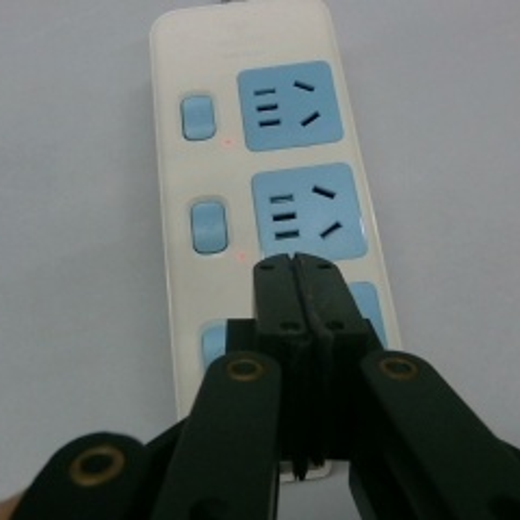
The z-distance from the camera to the blue switch at pixel 206,213 is 6 inches.
Looking through the camera, the white power strip is about 6 inches away.
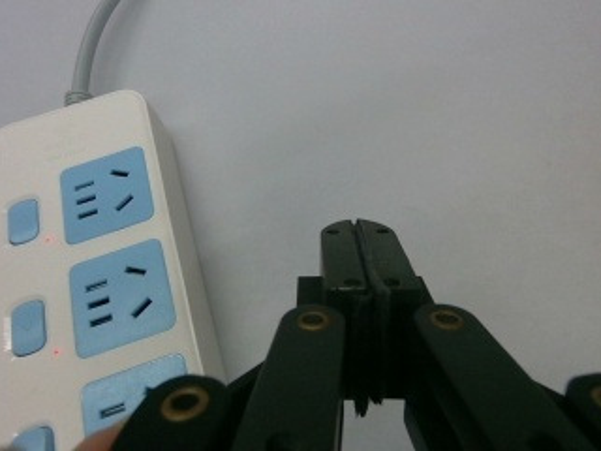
The z-distance from the camera to the blue switch at pixel 29,333 is 5 inches.
Looking through the camera, the white power strip is about 5 inches away.
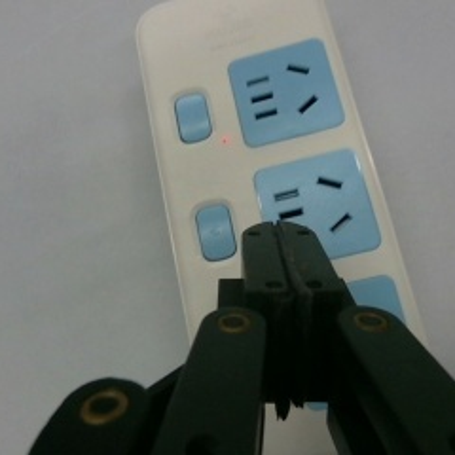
The z-distance from the camera to the white power strip is 5 inches.
Looking through the camera, the blue switch at pixel 194,122 is about 6 inches away.
